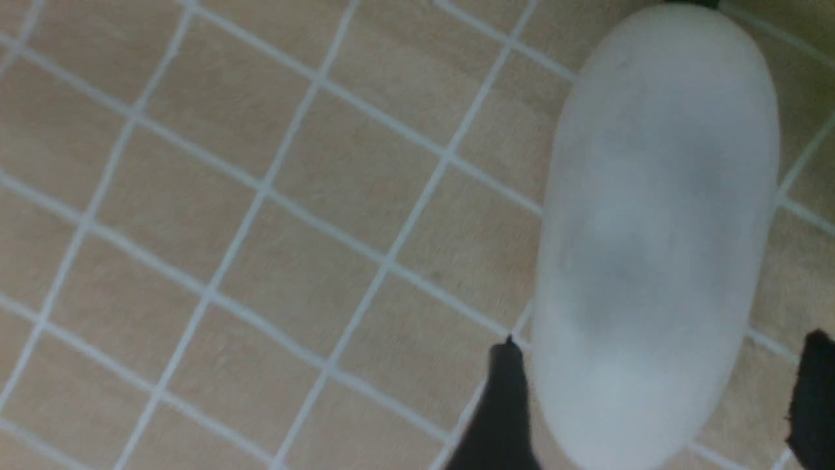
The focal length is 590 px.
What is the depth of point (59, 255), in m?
0.214
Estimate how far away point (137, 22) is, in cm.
20.3
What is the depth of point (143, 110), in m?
0.206
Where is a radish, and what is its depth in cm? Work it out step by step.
Pixel: (659, 196)
Edge pixels: (542, 225), (764, 253)
Span in pixels = √((764 − 542)² + (253 − 225)²) = 224 px
Real span ≈ 6.0 cm
Depth = focal length × real span / span in pixels = 590 × 6.0 / 224 = 15.8 cm
